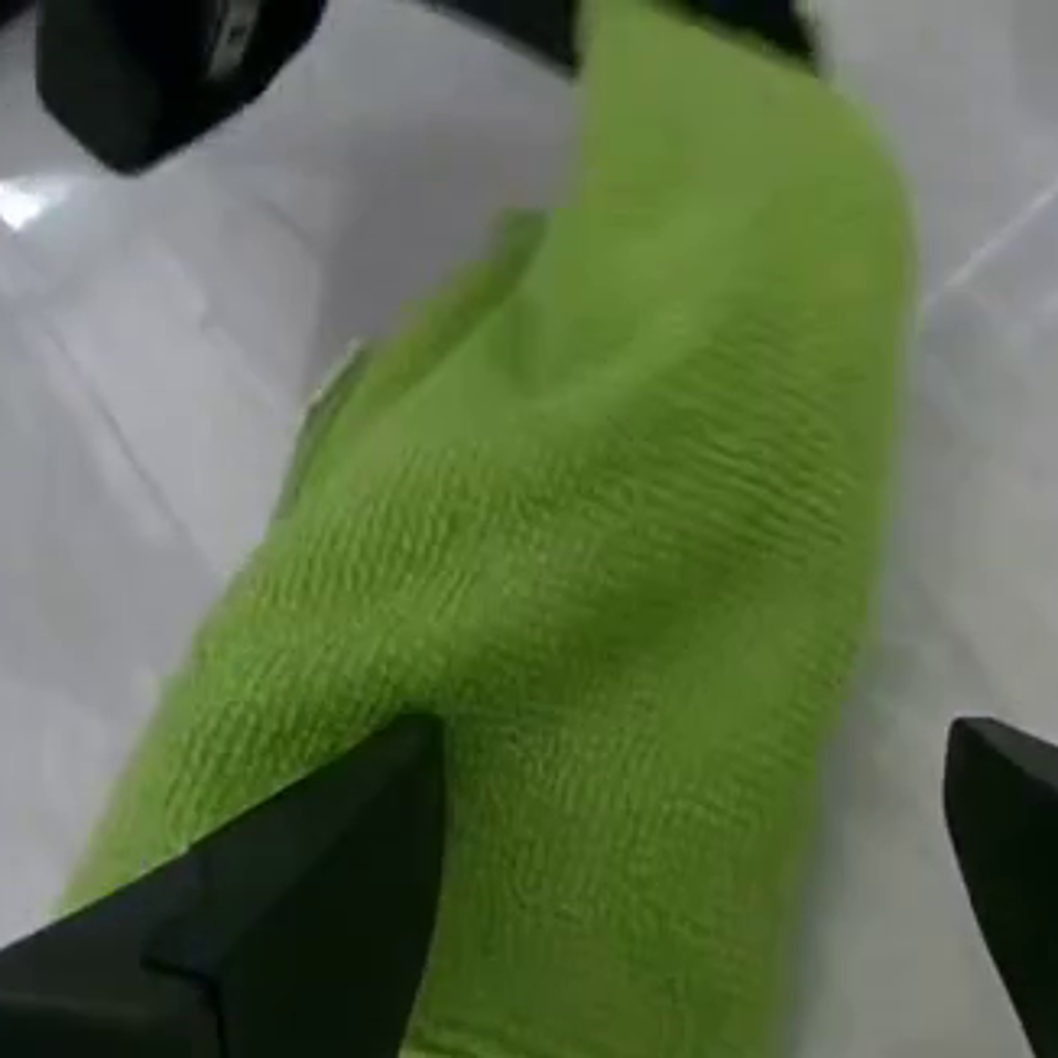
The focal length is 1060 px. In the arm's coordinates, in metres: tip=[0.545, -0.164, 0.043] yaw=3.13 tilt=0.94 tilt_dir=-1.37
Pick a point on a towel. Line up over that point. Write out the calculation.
Towel: pixel (608, 556)
Spot straight below the gripper: (745, 835)
Offset right in the image ≈ -0.008 m
Offset up in the image ≈ 0.026 m
Image right, in the arm's axes = (cos(yaw), sin(yaw)) = (cos(3.13), sin(3.13)) = (-1.000, 0.012)
Image up, in the arm's axes = (-sin(yaw), cos(yaw)) = (-0.012, -1.000)
Move = offset right × image right + offset up × image up = -0.008 × (-1.000, 0.012) + 0.026 × (-0.012, -1.000) = (0.008, -0.026) m
New position = tip + move = (0.545, -0.164) + (0.008, -0.026) = (0.553, -0.190) m
Distance to move = √(0.008² + (-0.026)²) = 0.027 m
Already lined up (within 0.02 m)? 0.027 ≥ 0.02, so no
